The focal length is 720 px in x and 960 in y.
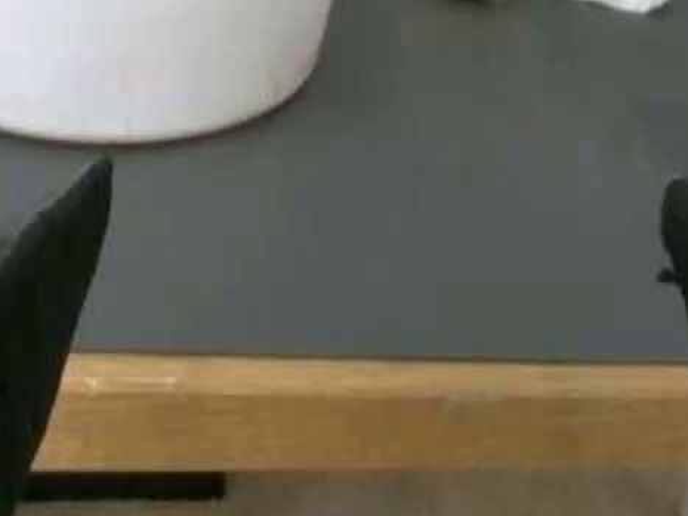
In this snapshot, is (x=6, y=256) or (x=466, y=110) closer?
(x=6, y=256)

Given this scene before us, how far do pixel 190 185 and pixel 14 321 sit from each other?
0.136 meters

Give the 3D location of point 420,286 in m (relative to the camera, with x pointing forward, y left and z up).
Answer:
(0.208, -0.022, -0.005)

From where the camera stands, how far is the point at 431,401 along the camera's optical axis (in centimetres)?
18.1

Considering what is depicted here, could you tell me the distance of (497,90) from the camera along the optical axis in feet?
1.026

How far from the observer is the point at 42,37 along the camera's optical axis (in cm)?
20.2

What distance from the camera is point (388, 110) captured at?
28.4 centimetres

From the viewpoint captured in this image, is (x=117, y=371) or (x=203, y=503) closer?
(x=117, y=371)

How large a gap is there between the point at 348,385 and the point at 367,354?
0.010 m

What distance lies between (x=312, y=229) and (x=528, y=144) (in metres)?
0.107

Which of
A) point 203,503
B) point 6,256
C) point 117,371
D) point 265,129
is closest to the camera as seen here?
point 6,256

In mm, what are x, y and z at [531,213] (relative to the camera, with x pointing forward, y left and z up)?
(244, -63, 12)

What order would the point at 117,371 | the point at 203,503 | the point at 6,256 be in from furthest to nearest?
the point at 203,503, the point at 117,371, the point at 6,256

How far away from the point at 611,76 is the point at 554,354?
0.192 metres

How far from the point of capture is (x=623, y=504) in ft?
4.414

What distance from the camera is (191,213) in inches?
8.47

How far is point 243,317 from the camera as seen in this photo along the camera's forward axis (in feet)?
0.614

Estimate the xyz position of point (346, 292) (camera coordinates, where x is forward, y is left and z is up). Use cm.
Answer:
(20.0, 0.0, -0.6)

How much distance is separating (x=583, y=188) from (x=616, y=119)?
6.3 centimetres

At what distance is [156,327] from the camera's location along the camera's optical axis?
0.180m

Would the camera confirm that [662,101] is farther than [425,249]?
Yes

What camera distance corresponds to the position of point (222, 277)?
0.197 metres

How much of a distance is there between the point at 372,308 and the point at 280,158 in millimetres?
66
